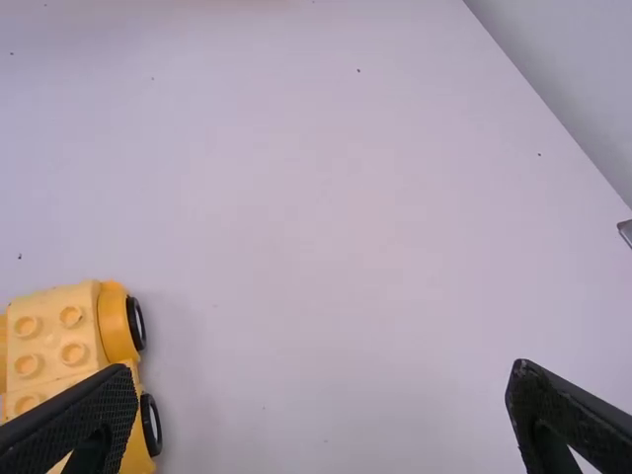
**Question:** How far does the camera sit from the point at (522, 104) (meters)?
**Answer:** approx. 0.372 meters

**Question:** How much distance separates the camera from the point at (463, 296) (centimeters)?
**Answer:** approx. 25.1 centimeters

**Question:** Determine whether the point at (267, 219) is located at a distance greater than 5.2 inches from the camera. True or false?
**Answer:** true

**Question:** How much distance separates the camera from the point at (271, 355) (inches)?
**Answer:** approx. 8.3 inches

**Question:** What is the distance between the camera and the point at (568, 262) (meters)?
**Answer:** approx. 0.283 meters

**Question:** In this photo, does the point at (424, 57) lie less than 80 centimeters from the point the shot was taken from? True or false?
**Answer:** true

